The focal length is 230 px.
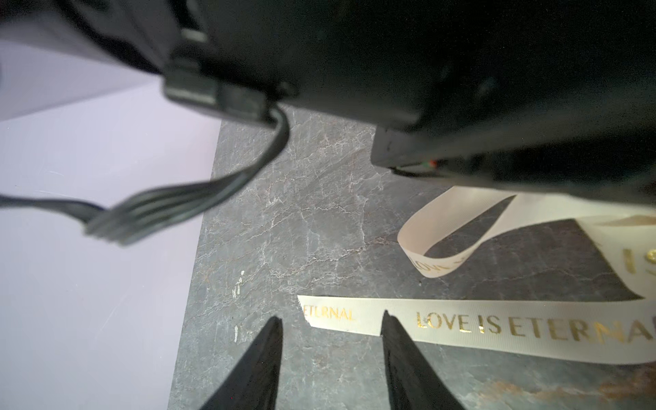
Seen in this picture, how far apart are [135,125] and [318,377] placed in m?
0.50

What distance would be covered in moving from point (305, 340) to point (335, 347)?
37 mm

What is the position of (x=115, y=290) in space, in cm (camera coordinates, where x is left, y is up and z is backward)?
(34.3, -13.8, -36.5)

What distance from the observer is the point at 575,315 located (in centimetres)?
11.9

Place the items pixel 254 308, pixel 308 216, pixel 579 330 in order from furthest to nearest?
pixel 254 308, pixel 308 216, pixel 579 330

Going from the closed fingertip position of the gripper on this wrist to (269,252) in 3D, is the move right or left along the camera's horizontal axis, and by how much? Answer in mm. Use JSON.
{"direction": "left", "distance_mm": 77}

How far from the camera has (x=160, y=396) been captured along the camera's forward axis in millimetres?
374

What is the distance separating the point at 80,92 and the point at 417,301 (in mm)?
576

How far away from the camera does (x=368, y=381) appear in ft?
0.58

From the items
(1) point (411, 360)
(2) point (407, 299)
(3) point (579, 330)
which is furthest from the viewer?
(2) point (407, 299)

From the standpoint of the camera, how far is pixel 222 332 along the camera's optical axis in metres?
0.31

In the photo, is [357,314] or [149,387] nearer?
[357,314]

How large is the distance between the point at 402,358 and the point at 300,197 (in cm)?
22.0

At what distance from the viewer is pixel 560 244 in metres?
0.13

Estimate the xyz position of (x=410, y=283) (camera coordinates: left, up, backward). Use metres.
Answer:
(-0.060, -0.061, -0.174)

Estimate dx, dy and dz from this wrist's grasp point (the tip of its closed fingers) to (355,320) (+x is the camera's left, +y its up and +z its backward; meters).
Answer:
(-0.021, -0.047, -0.100)

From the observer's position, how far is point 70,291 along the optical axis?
33.5cm

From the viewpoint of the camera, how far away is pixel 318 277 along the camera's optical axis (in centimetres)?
23.0

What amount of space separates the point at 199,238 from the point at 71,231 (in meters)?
0.17

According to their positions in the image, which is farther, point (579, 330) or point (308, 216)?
point (308, 216)

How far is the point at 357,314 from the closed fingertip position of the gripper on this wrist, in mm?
111

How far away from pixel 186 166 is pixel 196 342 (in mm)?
300

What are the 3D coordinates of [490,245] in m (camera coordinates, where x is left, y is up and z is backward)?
(-0.103, -0.029, -0.149)

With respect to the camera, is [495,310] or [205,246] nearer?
[495,310]

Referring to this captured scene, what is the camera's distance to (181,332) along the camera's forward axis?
15.08 inches

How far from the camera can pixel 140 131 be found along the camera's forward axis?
427 mm

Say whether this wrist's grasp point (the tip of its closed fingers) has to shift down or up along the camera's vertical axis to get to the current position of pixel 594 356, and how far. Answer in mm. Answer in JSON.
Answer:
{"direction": "down", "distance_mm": 23}
